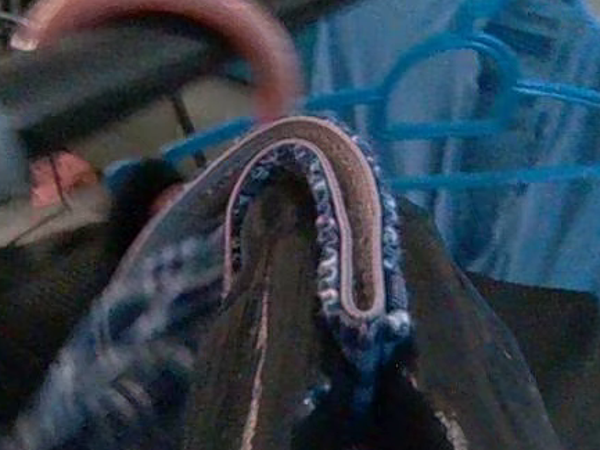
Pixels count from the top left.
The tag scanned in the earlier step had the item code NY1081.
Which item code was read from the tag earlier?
The item code read from the tag was NY1081.
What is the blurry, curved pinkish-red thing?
It looks like a hook, such as the top of a clothes hanger.
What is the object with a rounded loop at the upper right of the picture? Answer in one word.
hanger
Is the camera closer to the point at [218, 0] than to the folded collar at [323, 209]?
nope
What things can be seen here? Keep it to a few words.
clothes, blue hanger, pinkish-red hook, dark bar
